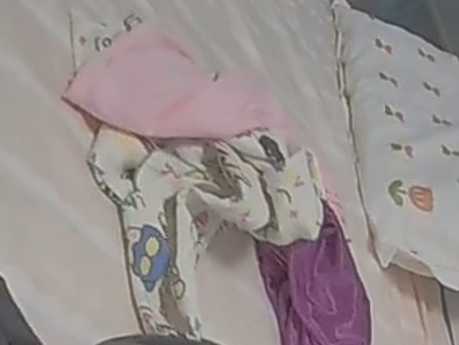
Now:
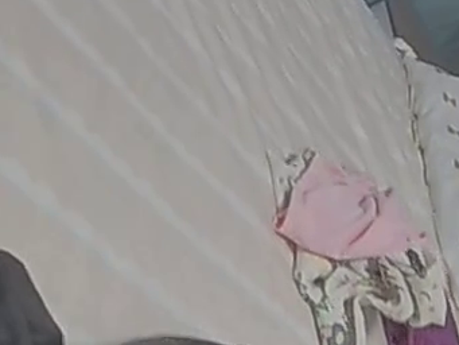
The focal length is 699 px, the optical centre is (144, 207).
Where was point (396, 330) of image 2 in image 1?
[266, 261]
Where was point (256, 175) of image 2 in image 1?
[41, 28]
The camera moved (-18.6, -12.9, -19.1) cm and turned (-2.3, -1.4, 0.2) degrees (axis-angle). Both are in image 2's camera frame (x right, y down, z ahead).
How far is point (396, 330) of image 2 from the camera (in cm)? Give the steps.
Same point in image 1: (266, 261)
Lens distortion: too large to triangulate
Depth by eye: about 89.3 cm
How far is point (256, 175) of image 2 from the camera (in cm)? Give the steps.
Same point in image 1: (41, 28)
Lens distortion: small
Corrected for the turn = (41, 28) rotated by (2.3, 1.4, -0.2) degrees = (57, -1)
Parallax in x = 57 - 256 = -199 px
Pixels from centre = 57 - 144 = -87 px
Depth = (focal length * move right - pixels from centre * move ahead) / parallax = (699 * (-18.6) - (-87) * (-19.1)) / (-199) = (-13001.4 - 1661.7) / (-199) = -14663.1 / (-199) = 73.7 cm
